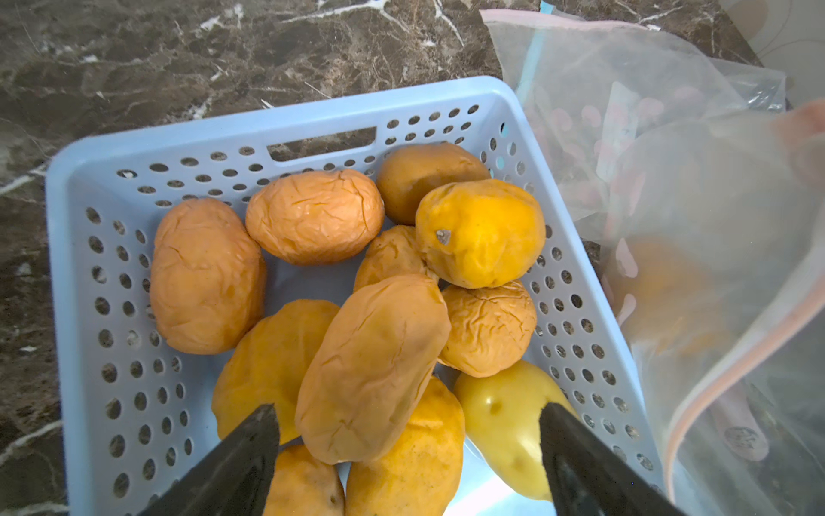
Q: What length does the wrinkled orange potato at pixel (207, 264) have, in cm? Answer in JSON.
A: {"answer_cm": 8.5}
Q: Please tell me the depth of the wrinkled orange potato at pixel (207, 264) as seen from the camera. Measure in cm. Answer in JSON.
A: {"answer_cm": 15.8}
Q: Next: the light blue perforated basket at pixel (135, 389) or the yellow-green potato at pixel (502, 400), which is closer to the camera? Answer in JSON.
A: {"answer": "light blue perforated basket"}
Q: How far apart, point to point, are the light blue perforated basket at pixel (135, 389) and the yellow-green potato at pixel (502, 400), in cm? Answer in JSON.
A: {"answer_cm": 19.3}
